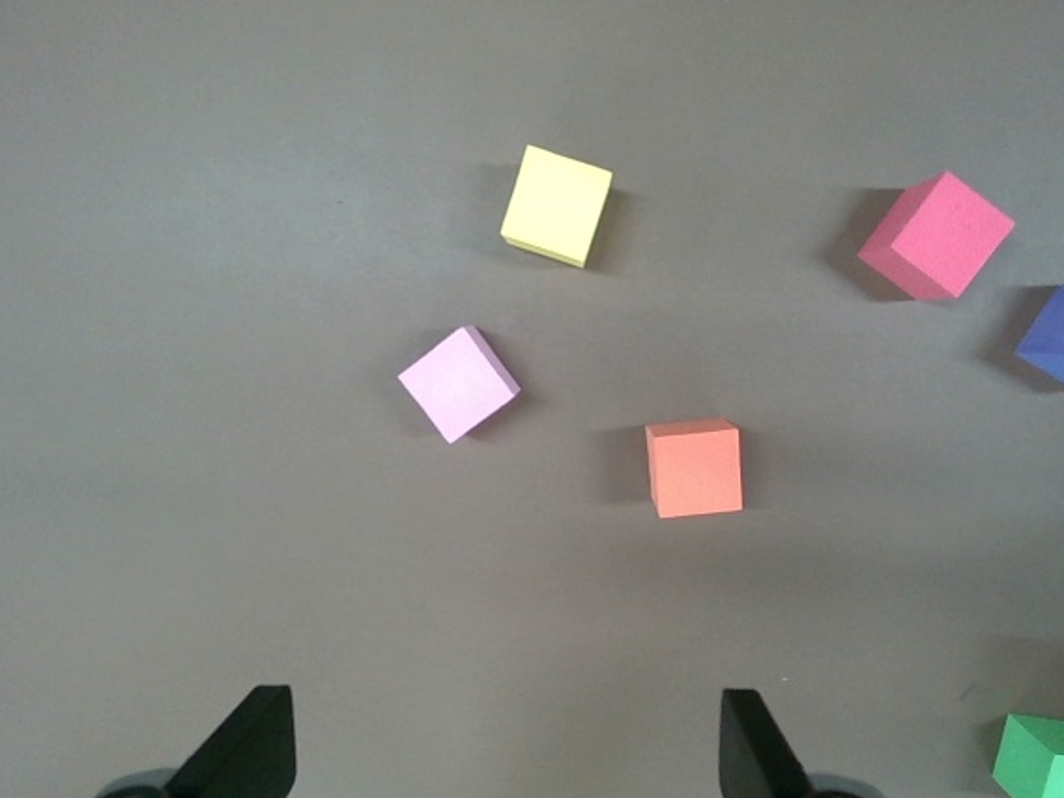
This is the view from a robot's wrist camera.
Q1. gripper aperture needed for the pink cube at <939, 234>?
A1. 78 millimetres.

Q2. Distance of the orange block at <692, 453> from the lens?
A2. 518 millimetres.

